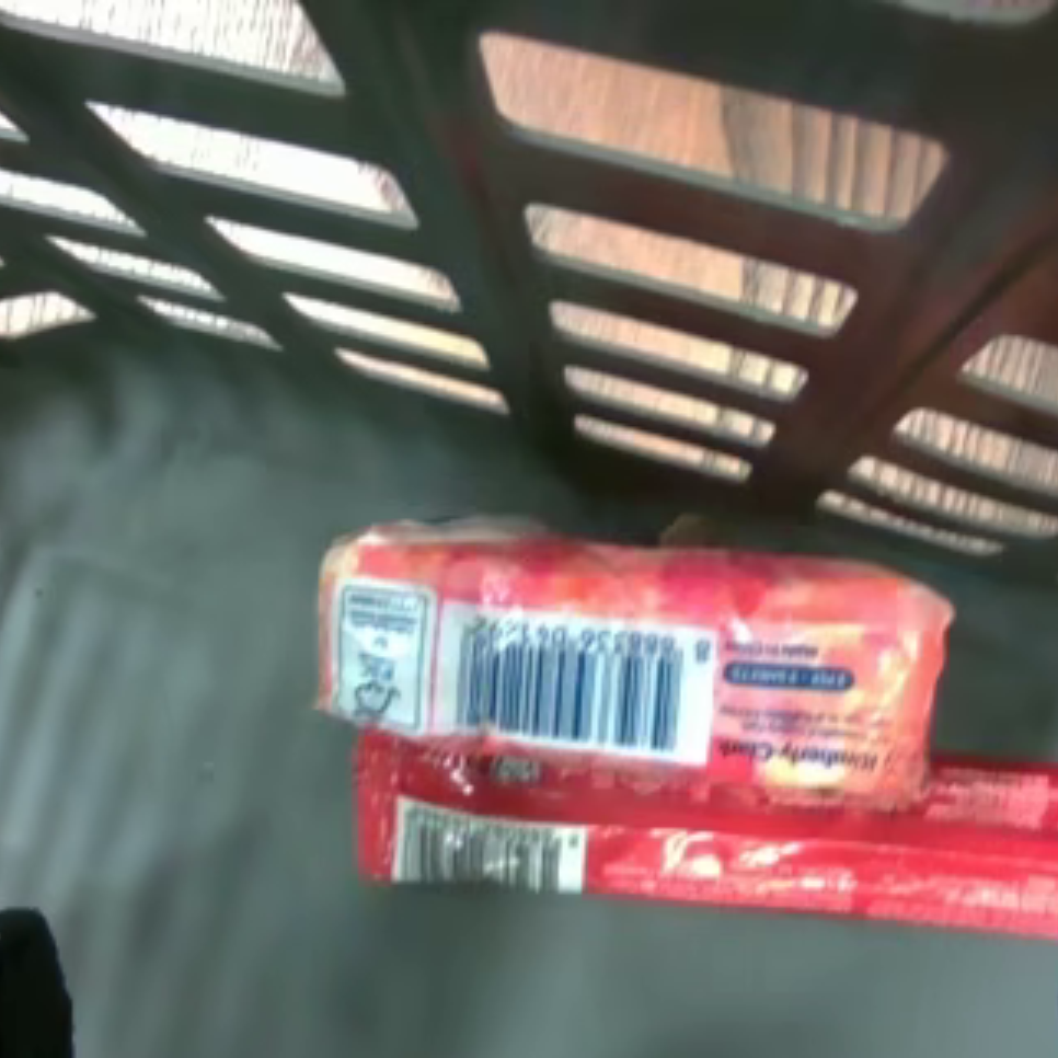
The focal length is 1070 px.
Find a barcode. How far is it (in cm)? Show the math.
Location: (455, 849)
Edges: (395, 840), (582, 853)
Size in the image = √((582 − 395)² + (853 − 840)²) = 187 px
Physical size ≈ 3.2 cm
Distance = focal length × physical size / size in the image = 1070 × 3.2 / 187 = 18.3 cm
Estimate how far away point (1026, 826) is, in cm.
16.8
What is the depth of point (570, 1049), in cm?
18.3
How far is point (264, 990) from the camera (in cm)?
18.6
